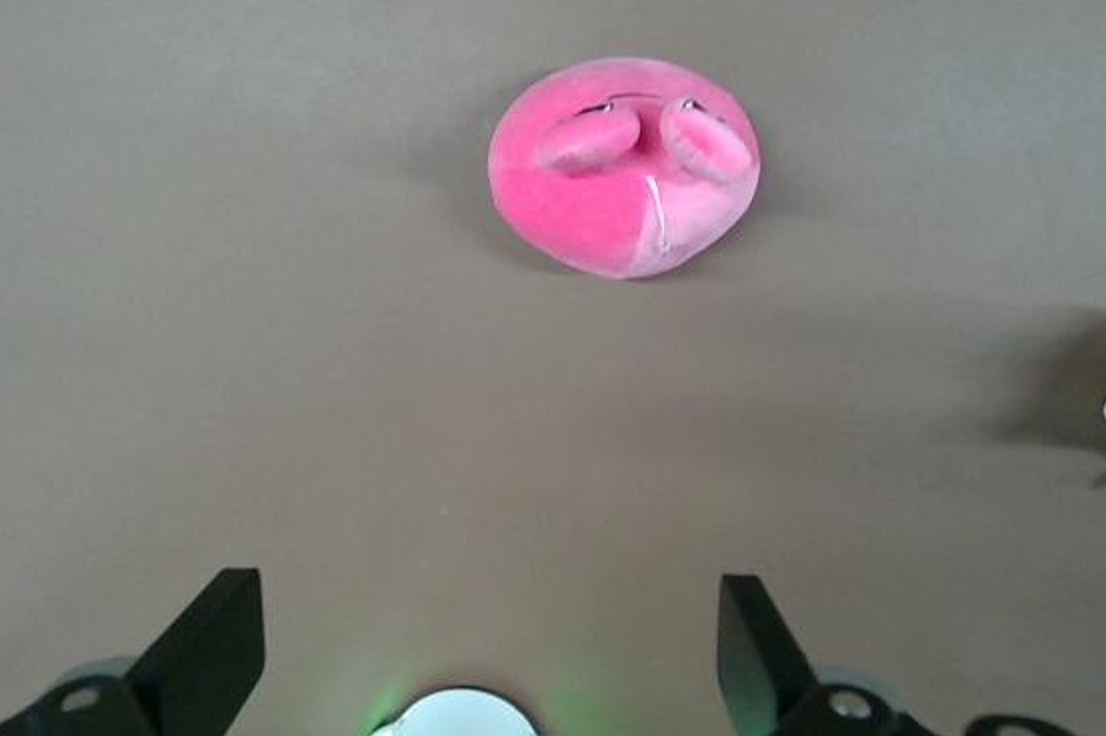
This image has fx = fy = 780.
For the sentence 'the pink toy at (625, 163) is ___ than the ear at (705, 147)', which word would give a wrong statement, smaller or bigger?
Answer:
smaller
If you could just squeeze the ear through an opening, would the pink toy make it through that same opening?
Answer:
no
